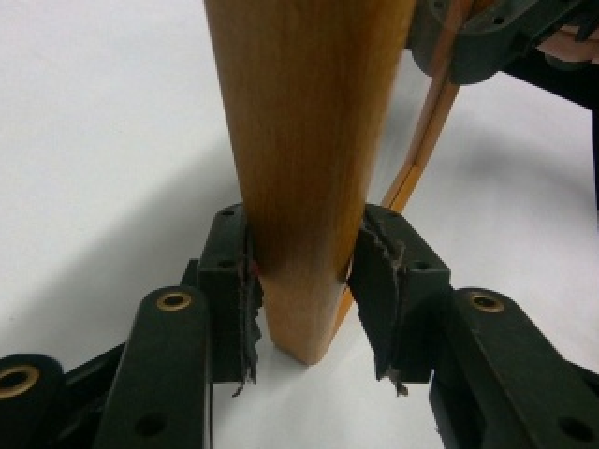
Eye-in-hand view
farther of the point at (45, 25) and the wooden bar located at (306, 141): point at (45, 25)
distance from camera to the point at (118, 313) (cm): 15.8
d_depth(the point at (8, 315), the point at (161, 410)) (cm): 9.8
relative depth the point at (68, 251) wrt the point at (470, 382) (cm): 10.9
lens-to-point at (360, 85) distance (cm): 5.1
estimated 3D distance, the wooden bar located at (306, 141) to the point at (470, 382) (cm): 4.3
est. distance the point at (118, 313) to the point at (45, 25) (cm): 24.7
